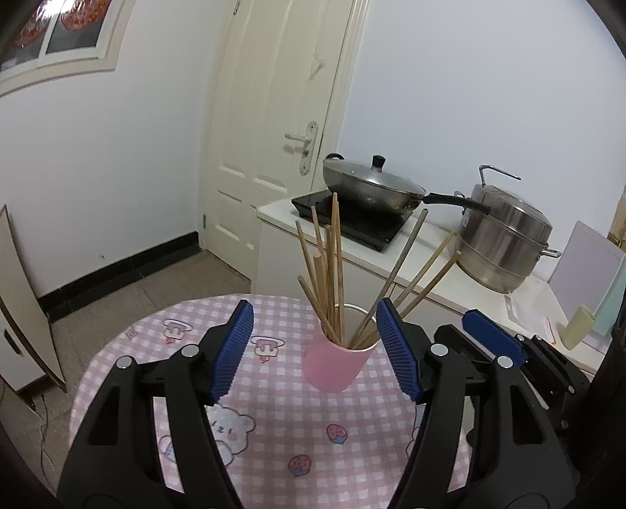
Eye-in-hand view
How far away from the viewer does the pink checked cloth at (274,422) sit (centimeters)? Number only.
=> 23.8
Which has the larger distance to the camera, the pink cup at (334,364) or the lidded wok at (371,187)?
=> lidded wok
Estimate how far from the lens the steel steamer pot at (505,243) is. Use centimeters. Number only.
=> 44.9
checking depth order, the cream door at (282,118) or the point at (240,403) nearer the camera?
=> point at (240,403)
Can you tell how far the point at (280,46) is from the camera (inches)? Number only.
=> 36.2
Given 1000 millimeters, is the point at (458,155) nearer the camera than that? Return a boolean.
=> True
